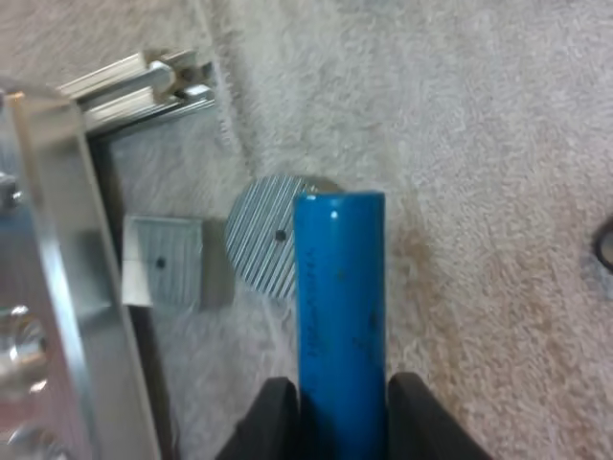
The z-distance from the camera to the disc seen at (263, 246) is 23.0cm.
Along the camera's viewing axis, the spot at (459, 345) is 23.2cm out.
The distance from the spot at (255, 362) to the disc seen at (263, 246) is 6.6cm.
